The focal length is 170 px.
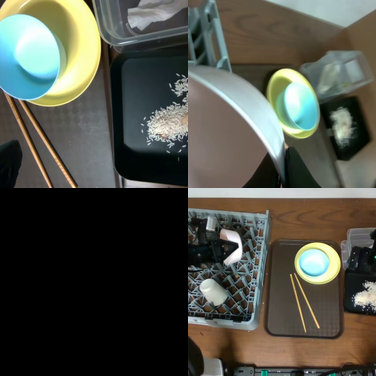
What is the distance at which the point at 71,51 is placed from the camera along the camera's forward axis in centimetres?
27.2

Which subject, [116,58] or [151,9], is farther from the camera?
[116,58]

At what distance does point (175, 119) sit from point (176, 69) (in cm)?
7.3

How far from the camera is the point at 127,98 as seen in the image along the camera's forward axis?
262 millimetres

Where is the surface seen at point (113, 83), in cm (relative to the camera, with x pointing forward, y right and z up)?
(25.4, 2.9, 1.6)

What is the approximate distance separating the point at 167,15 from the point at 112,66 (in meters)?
0.097

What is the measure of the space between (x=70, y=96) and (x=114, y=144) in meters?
0.102

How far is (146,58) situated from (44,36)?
0.548ft

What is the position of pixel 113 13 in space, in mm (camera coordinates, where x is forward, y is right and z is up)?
(236, 28, 114)

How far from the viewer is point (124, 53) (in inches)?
9.57

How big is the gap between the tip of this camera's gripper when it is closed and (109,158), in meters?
0.214

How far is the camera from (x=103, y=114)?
280 mm

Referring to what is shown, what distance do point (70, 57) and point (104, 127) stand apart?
0.128 meters

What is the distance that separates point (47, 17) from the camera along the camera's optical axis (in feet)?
0.894

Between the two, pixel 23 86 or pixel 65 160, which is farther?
pixel 65 160

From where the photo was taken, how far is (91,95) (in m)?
0.280

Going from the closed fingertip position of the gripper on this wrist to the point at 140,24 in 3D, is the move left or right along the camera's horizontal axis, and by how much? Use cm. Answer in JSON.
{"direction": "right", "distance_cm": 5.6}

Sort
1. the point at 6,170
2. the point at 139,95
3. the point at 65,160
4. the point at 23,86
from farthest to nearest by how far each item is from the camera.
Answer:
the point at 65,160
the point at 23,86
the point at 139,95
the point at 6,170

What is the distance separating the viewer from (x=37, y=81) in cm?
29.5

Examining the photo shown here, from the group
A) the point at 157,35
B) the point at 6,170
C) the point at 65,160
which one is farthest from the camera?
the point at 65,160

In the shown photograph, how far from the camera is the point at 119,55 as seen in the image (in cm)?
24.5

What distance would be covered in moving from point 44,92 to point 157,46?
17.4 cm

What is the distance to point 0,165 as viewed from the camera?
80 mm

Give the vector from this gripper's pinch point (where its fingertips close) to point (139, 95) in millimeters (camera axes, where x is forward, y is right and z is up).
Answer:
(161, 65, 32)

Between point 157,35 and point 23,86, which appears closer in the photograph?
point 157,35

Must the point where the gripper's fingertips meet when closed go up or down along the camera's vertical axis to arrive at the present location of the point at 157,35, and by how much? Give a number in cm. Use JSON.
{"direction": "up", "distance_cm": 8.6}

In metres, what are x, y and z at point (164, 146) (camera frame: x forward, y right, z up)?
(0.261, 0.112, -0.083)
